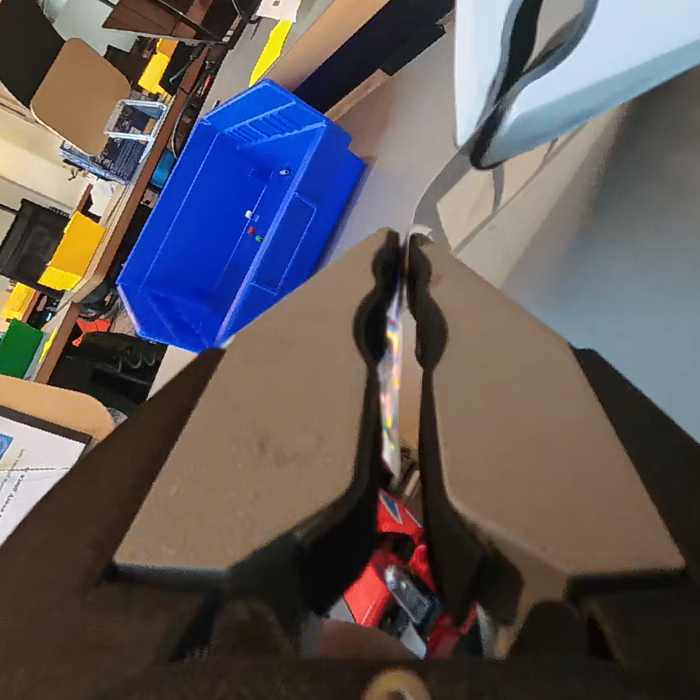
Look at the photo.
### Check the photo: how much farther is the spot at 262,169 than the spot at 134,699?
0.656 m

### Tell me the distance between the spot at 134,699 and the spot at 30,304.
4.300 m

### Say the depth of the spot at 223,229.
0.713 m

